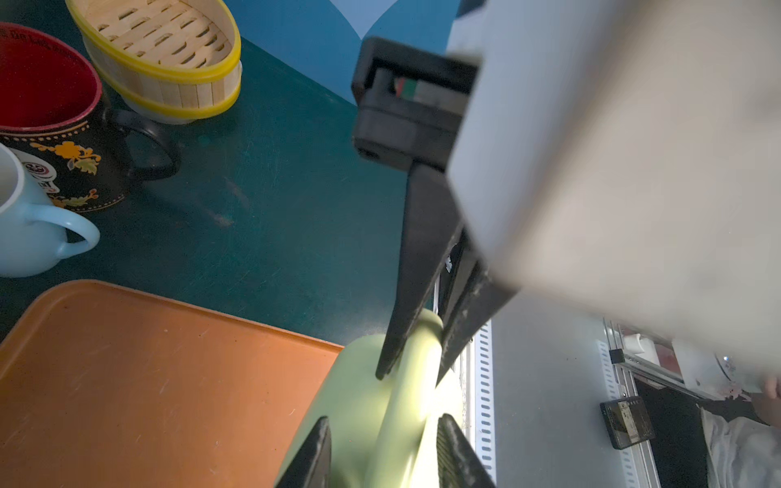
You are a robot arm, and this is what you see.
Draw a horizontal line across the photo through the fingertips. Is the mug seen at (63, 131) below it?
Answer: No.
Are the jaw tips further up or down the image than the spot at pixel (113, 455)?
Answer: Up.
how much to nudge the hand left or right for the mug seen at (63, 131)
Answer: 25.1 centimeters to the left.
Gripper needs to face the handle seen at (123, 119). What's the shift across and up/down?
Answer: 23.3 centimeters to the left, 8.7 centimeters up.
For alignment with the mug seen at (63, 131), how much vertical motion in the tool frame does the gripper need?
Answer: 8.0 centimeters up.
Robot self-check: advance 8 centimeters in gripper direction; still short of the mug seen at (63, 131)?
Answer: Yes.
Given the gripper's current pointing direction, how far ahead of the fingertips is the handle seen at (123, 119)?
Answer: Approx. 20.9 centimeters.
